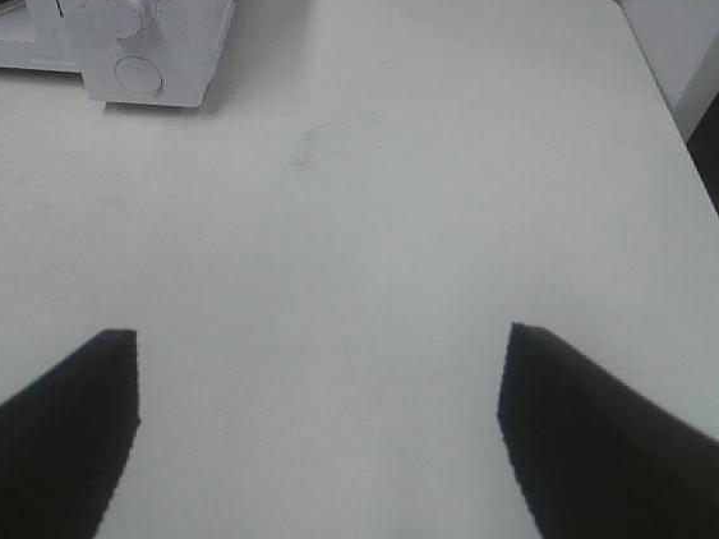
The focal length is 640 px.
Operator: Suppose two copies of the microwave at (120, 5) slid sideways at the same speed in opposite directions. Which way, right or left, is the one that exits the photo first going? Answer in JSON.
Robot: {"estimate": "left"}
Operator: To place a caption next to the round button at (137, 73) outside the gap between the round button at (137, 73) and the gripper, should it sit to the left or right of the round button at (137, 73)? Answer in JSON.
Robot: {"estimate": "left"}
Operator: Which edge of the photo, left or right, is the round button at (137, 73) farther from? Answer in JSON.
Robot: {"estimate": "right"}
